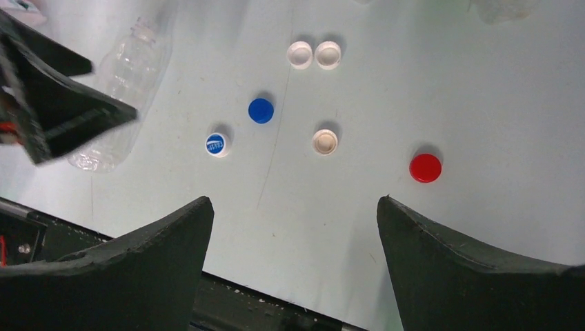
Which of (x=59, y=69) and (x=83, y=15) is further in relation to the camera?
(x=83, y=15)

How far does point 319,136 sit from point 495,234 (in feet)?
0.707

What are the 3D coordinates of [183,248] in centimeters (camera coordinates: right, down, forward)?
(-4.2, 3.1, 11.2)

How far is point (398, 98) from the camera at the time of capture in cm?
34.0

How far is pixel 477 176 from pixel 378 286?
0.528ft

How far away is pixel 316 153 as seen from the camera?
1.171 feet

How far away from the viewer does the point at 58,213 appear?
435 millimetres

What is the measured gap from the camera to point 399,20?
34.6 centimetres

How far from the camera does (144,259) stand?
0.085 meters

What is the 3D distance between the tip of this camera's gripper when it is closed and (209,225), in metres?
0.043

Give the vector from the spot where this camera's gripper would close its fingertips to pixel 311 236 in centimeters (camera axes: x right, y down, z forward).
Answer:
(2.0, 6.5, 20.2)

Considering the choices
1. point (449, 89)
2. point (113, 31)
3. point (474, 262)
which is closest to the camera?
point (474, 262)

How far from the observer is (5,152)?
1.526 feet

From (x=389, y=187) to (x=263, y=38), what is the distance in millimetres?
245

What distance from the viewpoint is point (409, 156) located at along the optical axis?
0.333 metres

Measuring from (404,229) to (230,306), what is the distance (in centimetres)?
32.0

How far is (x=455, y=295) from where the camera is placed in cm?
7.4

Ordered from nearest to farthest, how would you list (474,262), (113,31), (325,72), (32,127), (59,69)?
(474,262) → (32,127) → (59,69) → (325,72) → (113,31)

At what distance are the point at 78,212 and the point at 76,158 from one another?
0.259 ft

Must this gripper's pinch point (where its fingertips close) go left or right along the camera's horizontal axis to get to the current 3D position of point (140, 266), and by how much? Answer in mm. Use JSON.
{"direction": "left", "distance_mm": 42}

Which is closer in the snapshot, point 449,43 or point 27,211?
point 449,43

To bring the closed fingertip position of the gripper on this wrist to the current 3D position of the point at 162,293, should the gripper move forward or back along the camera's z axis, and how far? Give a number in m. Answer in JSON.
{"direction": "back", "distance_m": 0.054}

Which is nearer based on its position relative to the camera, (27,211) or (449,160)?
(449,160)

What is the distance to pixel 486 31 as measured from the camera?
324 mm

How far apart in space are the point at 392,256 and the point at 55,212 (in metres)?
0.507

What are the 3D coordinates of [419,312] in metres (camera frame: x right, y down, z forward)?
(0.041, 0.048, 0.097)

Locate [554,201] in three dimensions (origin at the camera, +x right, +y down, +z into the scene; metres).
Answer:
(0.265, 0.037, 0.299)
